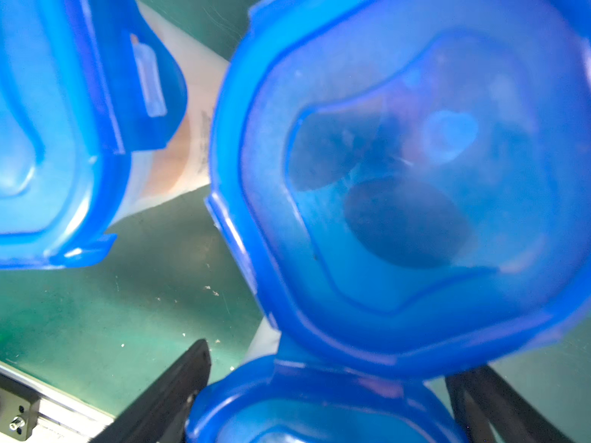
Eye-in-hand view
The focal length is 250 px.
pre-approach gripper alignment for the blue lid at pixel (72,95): Left by 6 cm and up by 8 cm
